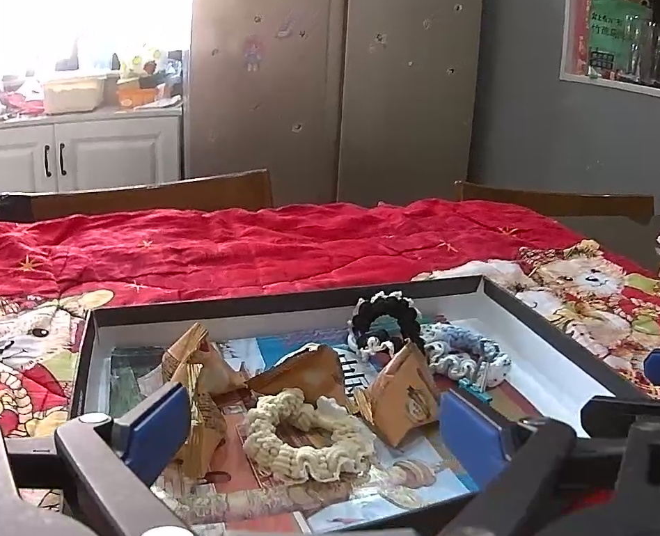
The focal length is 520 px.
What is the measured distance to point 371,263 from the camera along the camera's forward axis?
53.8cm

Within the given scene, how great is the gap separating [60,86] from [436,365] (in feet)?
5.821

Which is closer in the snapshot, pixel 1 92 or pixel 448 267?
pixel 448 267

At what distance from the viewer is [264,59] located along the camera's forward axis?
4.494 feet

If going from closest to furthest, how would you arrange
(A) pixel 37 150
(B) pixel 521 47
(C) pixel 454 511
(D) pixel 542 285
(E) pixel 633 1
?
(C) pixel 454 511, (D) pixel 542 285, (E) pixel 633 1, (B) pixel 521 47, (A) pixel 37 150

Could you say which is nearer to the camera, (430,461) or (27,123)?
(430,461)

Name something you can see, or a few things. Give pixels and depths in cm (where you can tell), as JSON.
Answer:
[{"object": "shallow black box", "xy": [544, 330], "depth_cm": 36.3}, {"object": "black scrunchie", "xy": [383, 319]}, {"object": "blue-white scrunchie", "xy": [466, 353]}, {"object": "cream crocheted scrunchie", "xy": [307, 436]}]

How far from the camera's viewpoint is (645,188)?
42.08 inches

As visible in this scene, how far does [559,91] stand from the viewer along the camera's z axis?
132.2 cm

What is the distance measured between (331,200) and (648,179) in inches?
36.09

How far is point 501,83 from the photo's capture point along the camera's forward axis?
154.5 cm

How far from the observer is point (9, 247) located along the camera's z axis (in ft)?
1.620

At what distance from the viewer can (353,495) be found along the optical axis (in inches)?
9.64

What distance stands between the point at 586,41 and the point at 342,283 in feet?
3.774

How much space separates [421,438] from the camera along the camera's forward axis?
28.9 cm

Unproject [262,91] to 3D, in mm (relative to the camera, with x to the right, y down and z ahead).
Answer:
(-189, -500, 1404)

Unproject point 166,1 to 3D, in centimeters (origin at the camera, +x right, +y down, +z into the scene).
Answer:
(-68.0, -111.5, 188.3)

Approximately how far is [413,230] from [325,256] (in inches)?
6.03
